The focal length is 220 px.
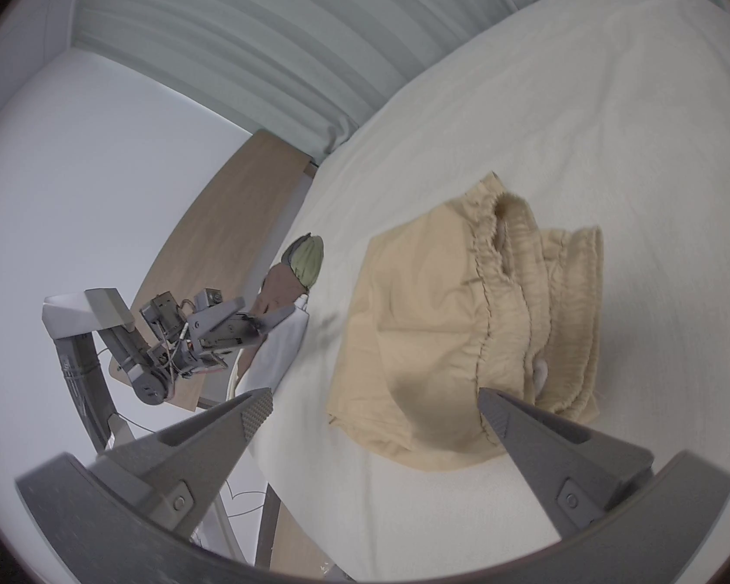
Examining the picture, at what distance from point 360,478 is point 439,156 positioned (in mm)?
461

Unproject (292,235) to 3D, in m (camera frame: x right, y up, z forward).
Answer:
(-0.311, 0.239, 0.924)

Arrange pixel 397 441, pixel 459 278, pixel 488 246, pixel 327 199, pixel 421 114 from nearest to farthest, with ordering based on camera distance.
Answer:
pixel 488 246 → pixel 397 441 → pixel 459 278 → pixel 421 114 → pixel 327 199

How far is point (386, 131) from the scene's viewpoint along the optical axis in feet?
2.106

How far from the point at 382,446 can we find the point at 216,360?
0.244 m

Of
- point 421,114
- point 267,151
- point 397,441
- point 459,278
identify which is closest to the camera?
point 397,441

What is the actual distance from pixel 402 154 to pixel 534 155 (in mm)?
328

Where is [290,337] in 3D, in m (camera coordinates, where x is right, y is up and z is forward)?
(-0.156, -0.096, 0.457)

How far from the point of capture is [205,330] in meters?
0.220

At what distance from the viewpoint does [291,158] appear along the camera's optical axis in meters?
1.229

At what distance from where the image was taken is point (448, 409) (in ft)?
0.434

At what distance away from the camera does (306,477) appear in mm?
260

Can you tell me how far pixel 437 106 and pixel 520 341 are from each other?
0.578m

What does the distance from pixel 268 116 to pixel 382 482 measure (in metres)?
1.578

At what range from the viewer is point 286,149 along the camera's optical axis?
1.215 metres

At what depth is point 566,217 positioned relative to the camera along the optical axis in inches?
5.49

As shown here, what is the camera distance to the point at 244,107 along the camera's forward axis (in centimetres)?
97.3

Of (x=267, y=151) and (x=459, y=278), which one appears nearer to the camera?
(x=459, y=278)

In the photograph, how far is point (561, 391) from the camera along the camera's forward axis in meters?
0.100

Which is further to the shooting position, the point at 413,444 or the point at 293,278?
the point at 293,278

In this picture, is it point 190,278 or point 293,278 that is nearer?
point 293,278

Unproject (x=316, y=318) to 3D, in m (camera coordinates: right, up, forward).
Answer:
(-0.094, -0.052, 0.439)

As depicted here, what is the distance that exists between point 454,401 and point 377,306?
128 mm
